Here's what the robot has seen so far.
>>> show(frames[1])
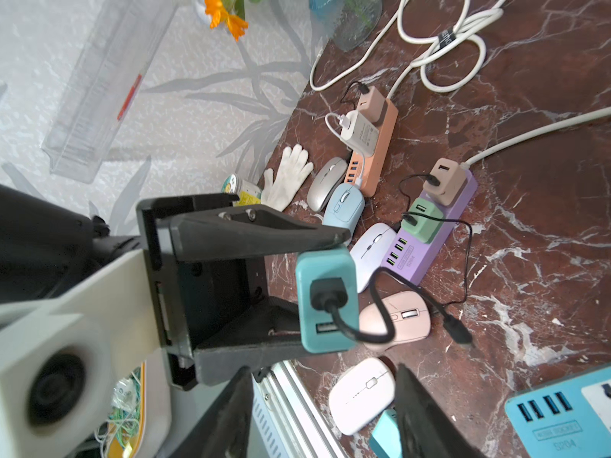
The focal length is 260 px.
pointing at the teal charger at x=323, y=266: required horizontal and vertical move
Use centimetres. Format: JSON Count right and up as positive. {"right_cm": 0.0, "up_cm": 2.7}
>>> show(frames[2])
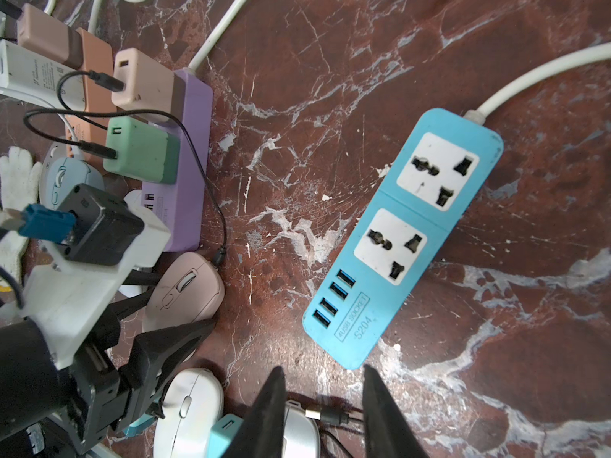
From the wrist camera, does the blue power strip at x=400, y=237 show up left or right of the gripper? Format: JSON {"answer": "right"}
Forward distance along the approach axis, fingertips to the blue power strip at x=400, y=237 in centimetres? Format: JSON {"answer_cm": 7.8}
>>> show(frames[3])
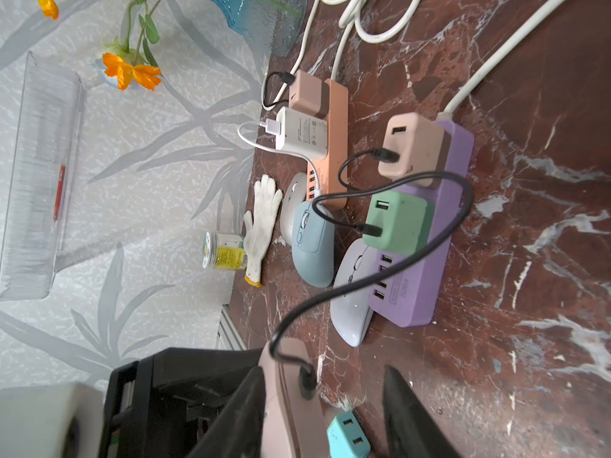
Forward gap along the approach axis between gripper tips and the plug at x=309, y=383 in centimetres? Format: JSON {"answer_cm": 1.1}
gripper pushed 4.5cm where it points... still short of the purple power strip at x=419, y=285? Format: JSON {"answer": true}
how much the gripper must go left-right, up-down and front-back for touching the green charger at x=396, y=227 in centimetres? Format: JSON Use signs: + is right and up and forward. {"right_cm": 4.9, "up_cm": 1.1, "forward_cm": 9.6}
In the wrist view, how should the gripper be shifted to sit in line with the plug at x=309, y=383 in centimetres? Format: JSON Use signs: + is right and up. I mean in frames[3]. {"right_cm": -0.6, "up_cm": -2.0}
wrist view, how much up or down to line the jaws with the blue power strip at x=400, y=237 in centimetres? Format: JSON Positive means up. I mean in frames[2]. {"up_cm": 1.3}
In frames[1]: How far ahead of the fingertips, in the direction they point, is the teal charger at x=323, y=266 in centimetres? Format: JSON {"answer_cm": 2.8}
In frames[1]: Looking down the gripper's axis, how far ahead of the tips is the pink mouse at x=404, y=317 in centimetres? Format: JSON {"answer_cm": 18.5}
